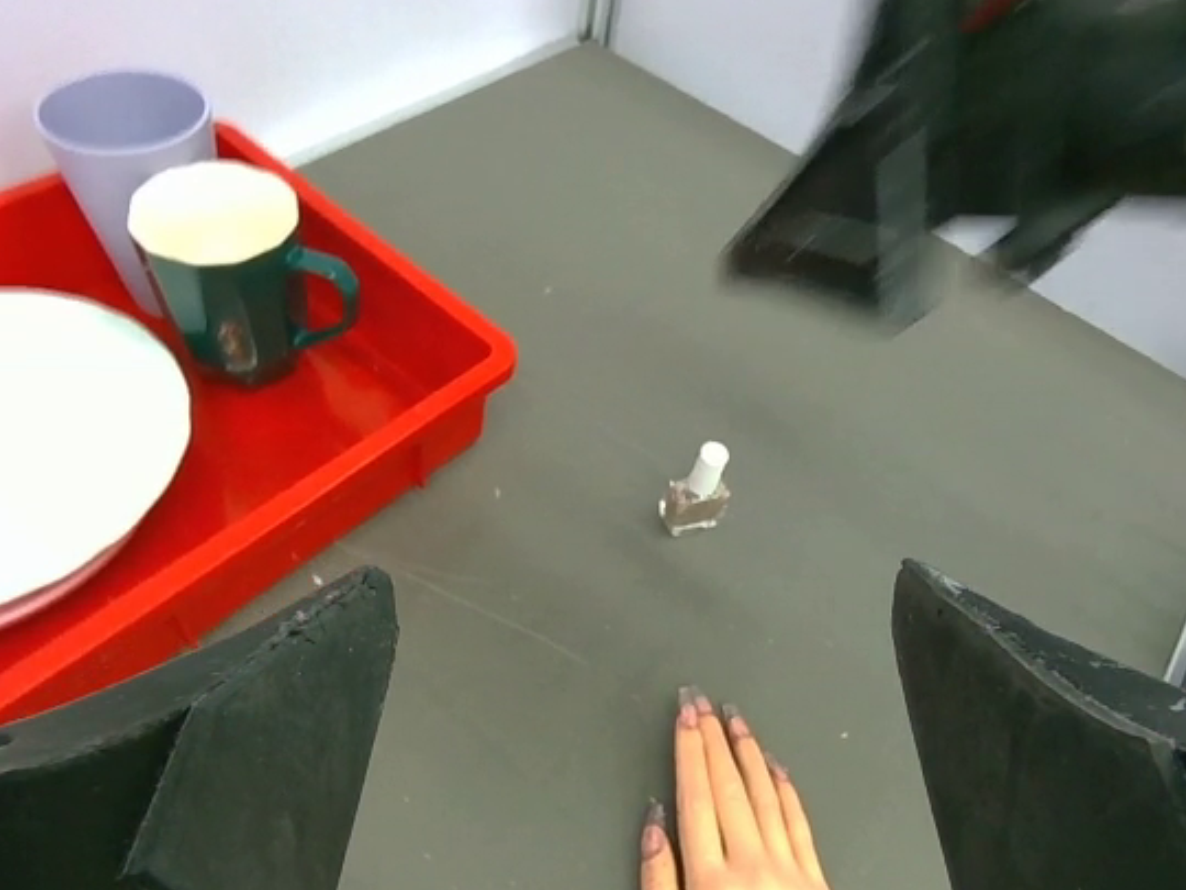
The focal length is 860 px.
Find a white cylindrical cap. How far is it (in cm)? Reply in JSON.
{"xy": [703, 477], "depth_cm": 48.5}
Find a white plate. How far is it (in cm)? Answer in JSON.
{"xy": [56, 401], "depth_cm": 46.7}
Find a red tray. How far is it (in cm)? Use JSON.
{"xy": [255, 460], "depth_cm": 49.9}
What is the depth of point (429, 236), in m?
0.65
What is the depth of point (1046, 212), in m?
0.24
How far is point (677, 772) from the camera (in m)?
0.41
